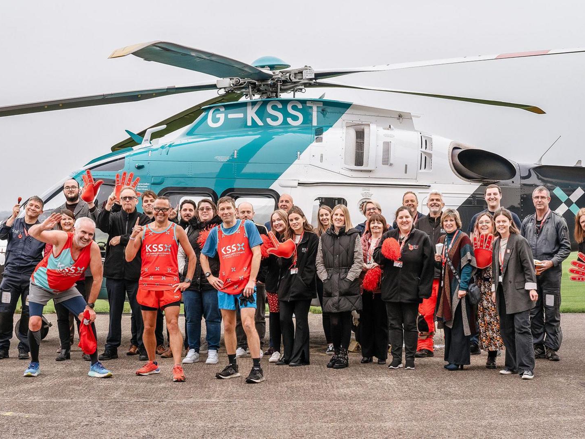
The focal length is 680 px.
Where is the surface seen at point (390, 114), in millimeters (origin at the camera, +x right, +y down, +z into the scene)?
(1348, -1449, 9289)

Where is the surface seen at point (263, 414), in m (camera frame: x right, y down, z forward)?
(-0.21, 1.46, 5.06)

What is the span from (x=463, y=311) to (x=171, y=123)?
5227 mm

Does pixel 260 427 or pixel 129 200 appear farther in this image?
pixel 129 200

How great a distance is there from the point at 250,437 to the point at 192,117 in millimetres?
6355

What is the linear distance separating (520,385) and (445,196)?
3483 millimetres

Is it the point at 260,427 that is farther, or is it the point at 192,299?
the point at 192,299

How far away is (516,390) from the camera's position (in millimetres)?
5843

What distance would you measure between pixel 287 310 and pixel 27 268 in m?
3.04

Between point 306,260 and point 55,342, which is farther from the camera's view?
point 55,342

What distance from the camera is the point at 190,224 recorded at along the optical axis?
25.2 feet

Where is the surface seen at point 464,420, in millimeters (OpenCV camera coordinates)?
(1242, 1451, 4861)

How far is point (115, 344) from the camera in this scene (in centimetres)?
765

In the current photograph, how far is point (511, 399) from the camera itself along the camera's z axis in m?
5.51

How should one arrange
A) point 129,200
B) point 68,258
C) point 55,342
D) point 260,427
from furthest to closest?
1. point 55,342
2. point 129,200
3. point 68,258
4. point 260,427

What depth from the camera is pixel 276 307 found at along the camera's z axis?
24.4 feet

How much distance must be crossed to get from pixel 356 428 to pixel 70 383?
9.57 feet

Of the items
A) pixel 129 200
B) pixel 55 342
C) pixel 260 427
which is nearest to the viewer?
pixel 260 427

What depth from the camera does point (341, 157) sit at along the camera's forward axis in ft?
29.4

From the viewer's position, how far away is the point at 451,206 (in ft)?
29.6

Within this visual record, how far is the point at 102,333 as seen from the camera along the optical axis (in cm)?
1000

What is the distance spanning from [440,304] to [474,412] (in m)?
2.24

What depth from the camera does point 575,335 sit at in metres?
9.46
